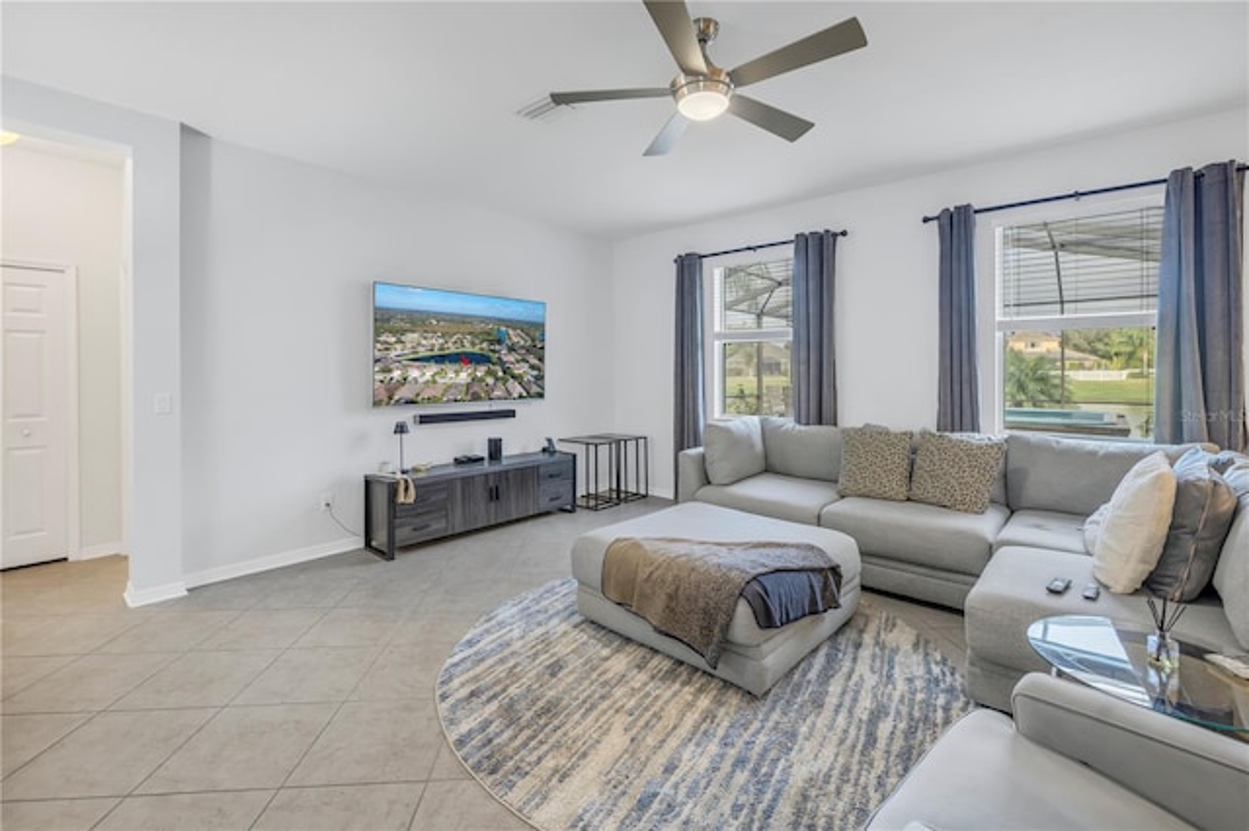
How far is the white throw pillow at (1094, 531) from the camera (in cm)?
260.7
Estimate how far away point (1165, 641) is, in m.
1.60
